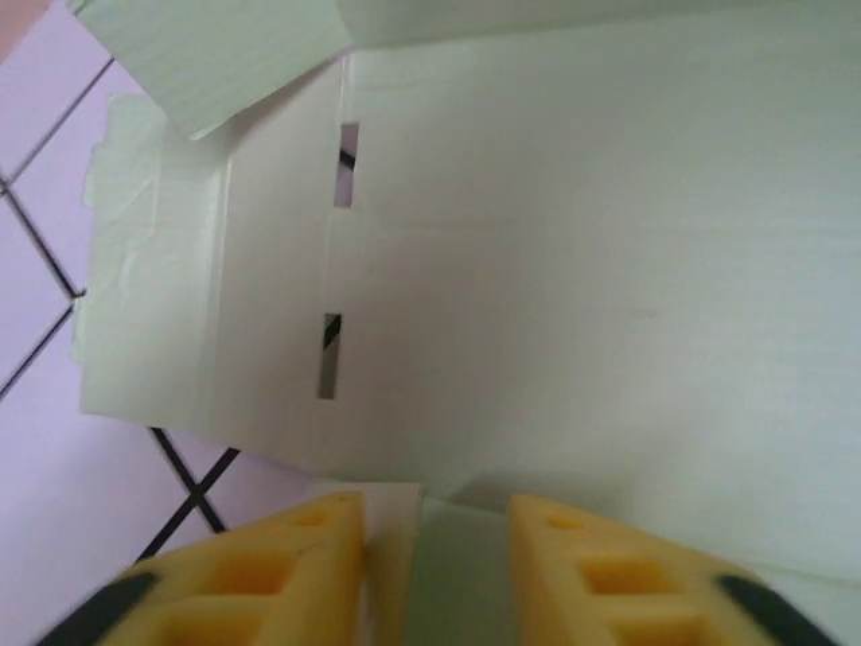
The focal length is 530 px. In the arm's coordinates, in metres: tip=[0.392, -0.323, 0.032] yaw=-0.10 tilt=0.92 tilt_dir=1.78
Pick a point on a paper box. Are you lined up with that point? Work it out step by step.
Paper box: at (587, 268)
Going straight down, the gripper lands at: (468, 524)
Error right in the image ≈ 0.030 m
Error up in the image ≈ 0.048 m
Image right, in the arm's axes = (cos(yaw), sin(yaw)) = (cos(-0.10), sin(-0.10)) = (0.995, -0.100)
Image up, in the arm's axes = (-sin(yaw), cos(yaw)) = (0.100, 0.995)
Move = error right × image right + error up × image up = 0.030 × (0.995, -0.100) + 0.048 × (0.100, 0.995) = (0.035, 0.045) m
Goal = tip + move = (0.392, -0.323) + (0.035, 0.045) = (0.427, -0.278) m
Distance to move = √(0.035² + 0.045²) = 0.057 m
Lined up (within 0.02 m)? 0.057 ≥ 0.02, so no
